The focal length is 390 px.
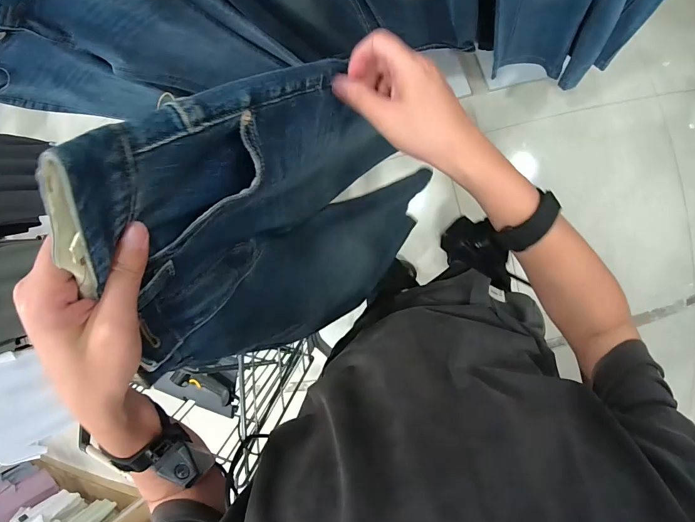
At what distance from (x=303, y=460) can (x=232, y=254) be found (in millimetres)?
188

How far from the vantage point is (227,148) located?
0.725 ft

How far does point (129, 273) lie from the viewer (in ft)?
0.578

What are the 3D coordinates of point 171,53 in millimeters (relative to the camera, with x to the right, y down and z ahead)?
(-345, -413, 625)

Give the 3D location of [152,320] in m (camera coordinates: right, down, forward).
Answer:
(-0.122, 0.038, 0.218)

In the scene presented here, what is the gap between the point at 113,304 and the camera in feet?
0.541

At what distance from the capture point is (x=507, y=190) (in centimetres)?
27.6

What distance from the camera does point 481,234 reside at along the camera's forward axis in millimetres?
320

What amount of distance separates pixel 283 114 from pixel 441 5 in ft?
2.056

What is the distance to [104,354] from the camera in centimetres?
15.9

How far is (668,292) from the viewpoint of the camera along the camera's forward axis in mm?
1237

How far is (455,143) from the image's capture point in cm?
26.9

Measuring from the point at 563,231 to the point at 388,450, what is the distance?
221 mm

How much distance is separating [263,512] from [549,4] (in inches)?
38.23

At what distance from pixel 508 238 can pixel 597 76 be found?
1.459 metres

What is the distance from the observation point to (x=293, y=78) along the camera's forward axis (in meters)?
0.236

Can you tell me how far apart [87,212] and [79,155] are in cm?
2.6

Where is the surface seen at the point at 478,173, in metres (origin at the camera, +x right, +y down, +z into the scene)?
(0.099, -0.065, 0.273)
